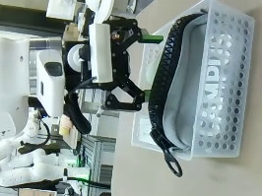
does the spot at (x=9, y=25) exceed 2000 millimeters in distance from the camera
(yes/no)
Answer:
yes
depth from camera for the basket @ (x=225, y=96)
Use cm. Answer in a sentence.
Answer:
In this image, the depth of the basket @ (x=225, y=96) is roughly 44.3 centimeters.
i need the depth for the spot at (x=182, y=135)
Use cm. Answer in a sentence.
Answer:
In camera coordinates, the spot at (x=182, y=135) has a depth of 45.5 centimeters.
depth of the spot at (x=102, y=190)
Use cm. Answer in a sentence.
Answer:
The distance between the lens and the spot at (x=102, y=190) is 239.8 centimeters.
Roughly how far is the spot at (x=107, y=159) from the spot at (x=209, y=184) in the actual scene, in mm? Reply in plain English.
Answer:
Straight-line distance, the spot at (x=107, y=159) to the spot at (x=209, y=184): 2208 millimeters.
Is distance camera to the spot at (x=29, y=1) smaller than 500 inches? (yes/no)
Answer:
yes
